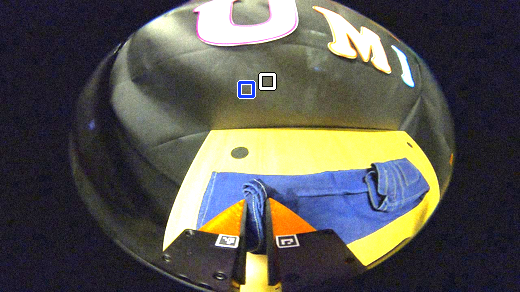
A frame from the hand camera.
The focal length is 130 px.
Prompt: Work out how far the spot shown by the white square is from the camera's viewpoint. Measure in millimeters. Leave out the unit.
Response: 318

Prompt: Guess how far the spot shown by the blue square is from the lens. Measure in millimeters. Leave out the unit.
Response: 338

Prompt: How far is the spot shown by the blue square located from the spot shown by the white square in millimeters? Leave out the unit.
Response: 67

